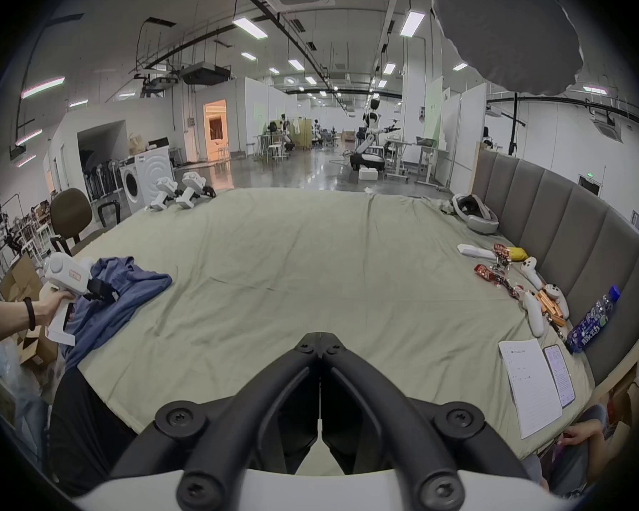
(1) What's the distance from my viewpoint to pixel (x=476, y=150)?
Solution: 78.9 cm.
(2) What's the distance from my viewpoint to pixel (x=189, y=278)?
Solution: 43.3 cm.
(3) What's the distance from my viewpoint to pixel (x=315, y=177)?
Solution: 353.6 cm.
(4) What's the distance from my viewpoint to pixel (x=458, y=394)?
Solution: 21.9 cm.
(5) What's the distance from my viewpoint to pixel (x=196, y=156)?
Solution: 607.8 cm.
